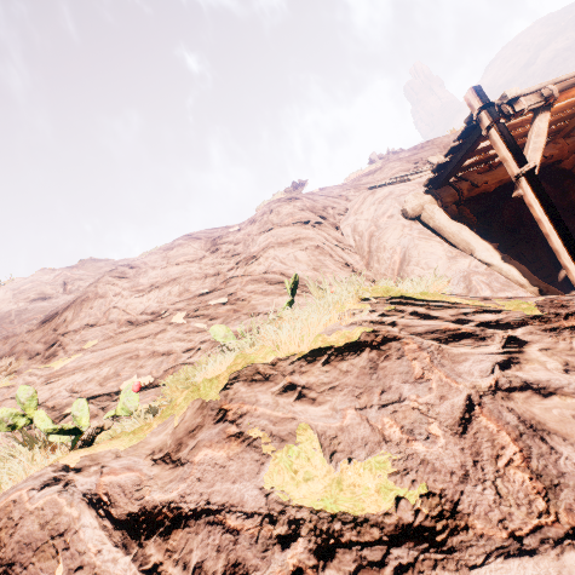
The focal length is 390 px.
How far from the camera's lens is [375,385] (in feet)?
4.94

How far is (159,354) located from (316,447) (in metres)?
4.85

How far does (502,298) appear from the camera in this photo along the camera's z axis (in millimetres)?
2508

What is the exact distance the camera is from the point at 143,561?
117 cm

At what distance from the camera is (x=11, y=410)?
2.31 m

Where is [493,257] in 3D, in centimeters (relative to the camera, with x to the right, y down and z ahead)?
(367, -52, 684)

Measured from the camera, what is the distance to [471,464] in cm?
108

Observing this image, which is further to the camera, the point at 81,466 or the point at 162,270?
the point at 162,270

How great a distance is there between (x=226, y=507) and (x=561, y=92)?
7968 millimetres

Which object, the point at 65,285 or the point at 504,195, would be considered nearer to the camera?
the point at 504,195

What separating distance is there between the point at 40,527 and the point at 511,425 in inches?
65.4

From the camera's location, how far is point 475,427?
1176 millimetres

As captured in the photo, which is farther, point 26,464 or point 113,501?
point 26,464

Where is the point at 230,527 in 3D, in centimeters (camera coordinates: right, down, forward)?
(-17, 73, 114)

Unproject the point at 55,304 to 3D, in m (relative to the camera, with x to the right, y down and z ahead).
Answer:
(-17.66, 1.38, 29.97)

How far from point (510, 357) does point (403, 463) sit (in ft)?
1.98

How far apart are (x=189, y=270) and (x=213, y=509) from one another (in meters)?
8.90

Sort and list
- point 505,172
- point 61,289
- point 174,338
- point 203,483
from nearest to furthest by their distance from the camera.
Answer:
1. point 203,483
2. point 174,338
3. point 505,172
4. point 61,289

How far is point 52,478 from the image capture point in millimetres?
1613

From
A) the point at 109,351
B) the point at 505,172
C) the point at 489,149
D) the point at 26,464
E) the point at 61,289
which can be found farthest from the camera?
the point at 61,289

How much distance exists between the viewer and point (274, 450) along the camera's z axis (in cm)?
137

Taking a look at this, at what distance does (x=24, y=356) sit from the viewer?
9.34 meters

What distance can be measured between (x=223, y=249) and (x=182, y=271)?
1.16 meters
